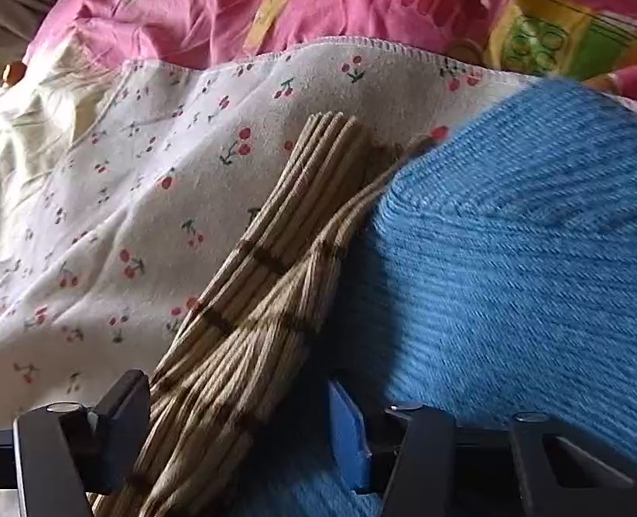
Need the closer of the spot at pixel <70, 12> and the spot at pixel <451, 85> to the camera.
spot at pixel <451, 85>

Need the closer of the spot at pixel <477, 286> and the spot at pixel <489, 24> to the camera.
spot at pixel <477, 286>

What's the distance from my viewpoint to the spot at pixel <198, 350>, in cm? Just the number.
20.5

